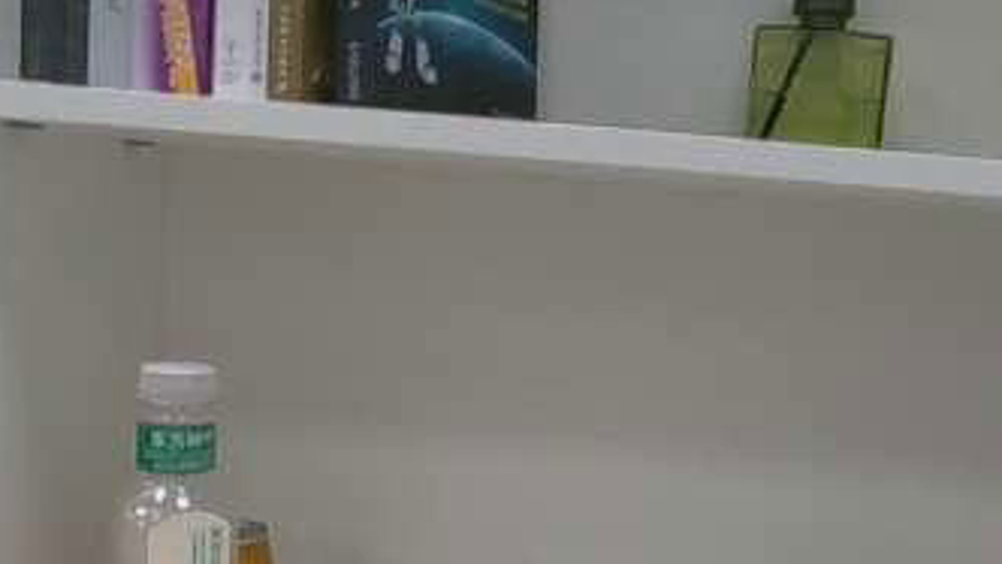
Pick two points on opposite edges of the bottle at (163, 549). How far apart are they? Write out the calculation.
True size ≈ 6.1 cm
Endpoints: (114, 549), (229, 551)
Size in pixels = √((229 - 114)² + (551 - 549)²) = 115 px
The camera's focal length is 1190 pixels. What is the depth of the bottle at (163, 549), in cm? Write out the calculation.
Depth = focal length · true size / size in pixels = 1190 · 6.1 / 115 = 63.1 cm
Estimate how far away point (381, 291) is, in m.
0.830
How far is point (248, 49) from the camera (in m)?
0.629
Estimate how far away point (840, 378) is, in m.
0.830
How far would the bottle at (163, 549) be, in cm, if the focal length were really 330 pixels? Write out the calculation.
Depth = focal length · true size / size in pixels = 330 · 6.1 / 115 = 17.5 cm
